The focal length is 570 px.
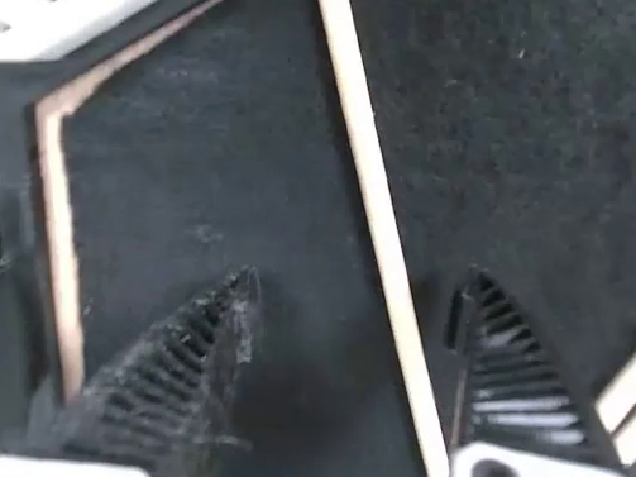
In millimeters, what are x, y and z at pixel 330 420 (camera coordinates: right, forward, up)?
(3, 143, -44)

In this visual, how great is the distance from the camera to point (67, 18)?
96 millimetres

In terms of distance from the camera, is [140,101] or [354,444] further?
[354,444]

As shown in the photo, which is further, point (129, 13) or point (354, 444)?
point (354, 444)

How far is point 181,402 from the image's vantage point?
0.093 m

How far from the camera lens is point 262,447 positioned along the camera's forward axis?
144 millimetres

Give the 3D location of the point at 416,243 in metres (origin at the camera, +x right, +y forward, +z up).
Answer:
(0.022, 0.130, -0.001)

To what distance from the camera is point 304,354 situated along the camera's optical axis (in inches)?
5.38

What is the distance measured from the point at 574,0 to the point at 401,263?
0.064 metres

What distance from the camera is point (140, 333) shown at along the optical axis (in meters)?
0.132

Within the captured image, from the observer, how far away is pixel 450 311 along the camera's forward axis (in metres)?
0.123

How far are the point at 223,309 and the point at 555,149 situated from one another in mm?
78

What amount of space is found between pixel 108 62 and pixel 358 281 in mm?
71

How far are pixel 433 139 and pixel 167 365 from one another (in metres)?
0.070

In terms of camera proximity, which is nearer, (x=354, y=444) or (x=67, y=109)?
(x=67, y=109)

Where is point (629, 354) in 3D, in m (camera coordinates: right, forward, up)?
(0.075, 0.143, -0.028)

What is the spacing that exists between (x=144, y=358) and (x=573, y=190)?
0.315 feet

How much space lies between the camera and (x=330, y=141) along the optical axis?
121 mm

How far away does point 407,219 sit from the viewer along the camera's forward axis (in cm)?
12.8

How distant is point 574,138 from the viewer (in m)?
0.124
